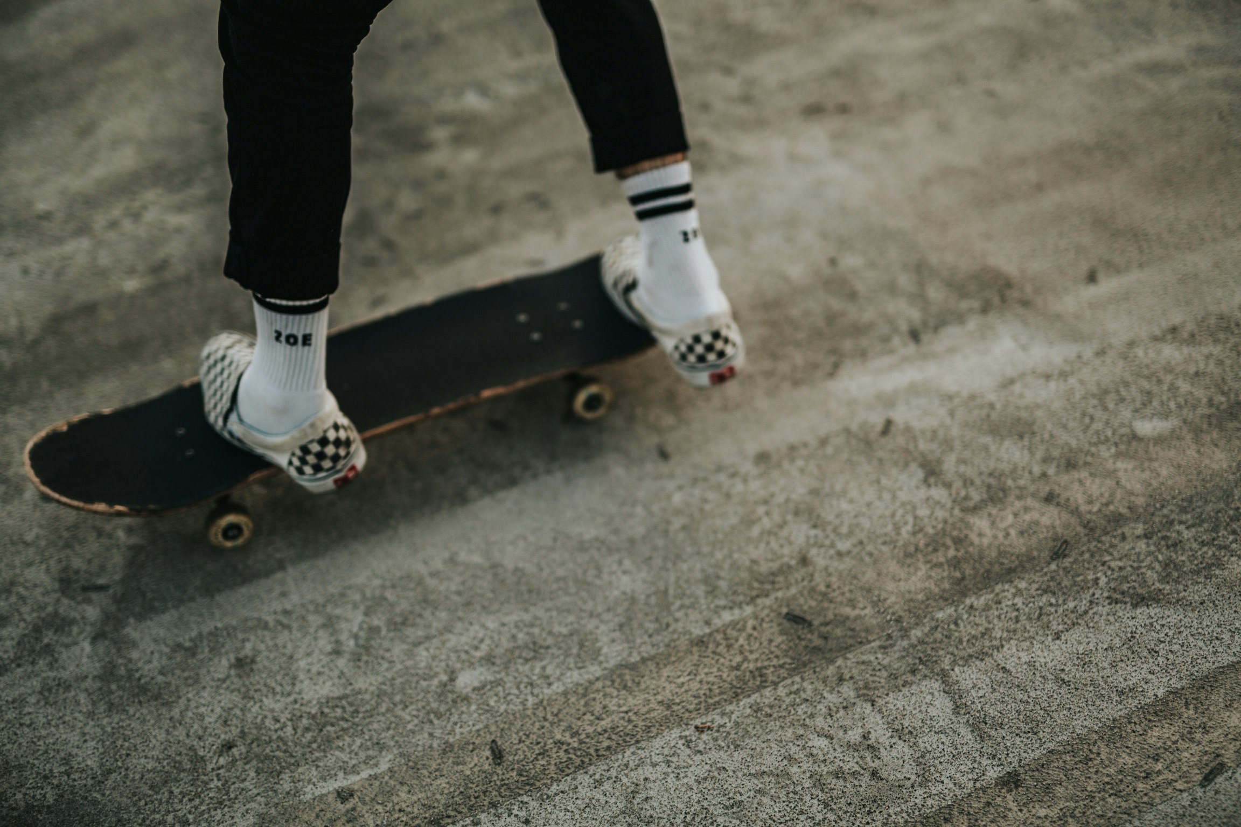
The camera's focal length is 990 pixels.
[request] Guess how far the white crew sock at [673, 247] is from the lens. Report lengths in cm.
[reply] 117.4 cm.
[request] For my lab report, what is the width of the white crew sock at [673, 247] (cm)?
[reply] 7.7 cm.
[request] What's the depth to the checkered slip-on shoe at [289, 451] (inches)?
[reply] 44.0 in.
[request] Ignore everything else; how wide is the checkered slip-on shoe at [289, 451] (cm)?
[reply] 11.0 cm.
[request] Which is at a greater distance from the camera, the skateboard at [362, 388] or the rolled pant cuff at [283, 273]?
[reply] The skateboard.
